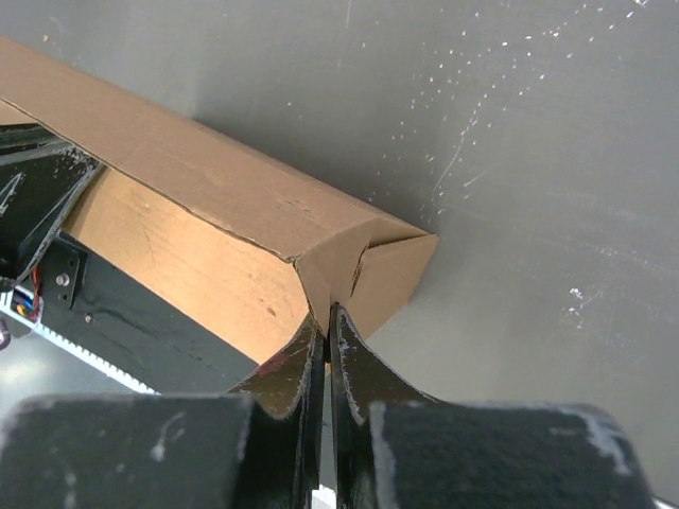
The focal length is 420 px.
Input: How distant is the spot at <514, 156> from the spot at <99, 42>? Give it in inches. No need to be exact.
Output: 17 in
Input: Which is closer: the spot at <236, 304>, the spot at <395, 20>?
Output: the spot at <236, 304>
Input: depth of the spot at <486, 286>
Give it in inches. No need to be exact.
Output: 12 in
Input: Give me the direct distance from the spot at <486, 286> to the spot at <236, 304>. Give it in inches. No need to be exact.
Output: 8 in
